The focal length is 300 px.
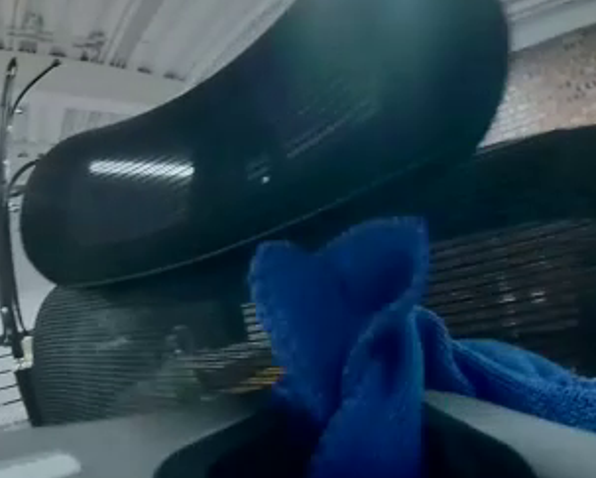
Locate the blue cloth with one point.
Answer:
(360, 357)

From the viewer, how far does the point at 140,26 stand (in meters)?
1.857

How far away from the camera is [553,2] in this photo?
1286 millimetres

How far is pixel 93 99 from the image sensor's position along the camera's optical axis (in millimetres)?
2105

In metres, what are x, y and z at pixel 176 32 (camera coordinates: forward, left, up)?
(2.007, 0.998, 1.573)

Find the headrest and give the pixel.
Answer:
(292,120)

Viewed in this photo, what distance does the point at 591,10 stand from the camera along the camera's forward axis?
3.936ft

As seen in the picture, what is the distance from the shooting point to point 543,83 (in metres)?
1.607

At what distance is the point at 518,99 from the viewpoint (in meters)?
1.765

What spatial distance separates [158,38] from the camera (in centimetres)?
202.2

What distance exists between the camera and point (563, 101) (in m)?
1.526
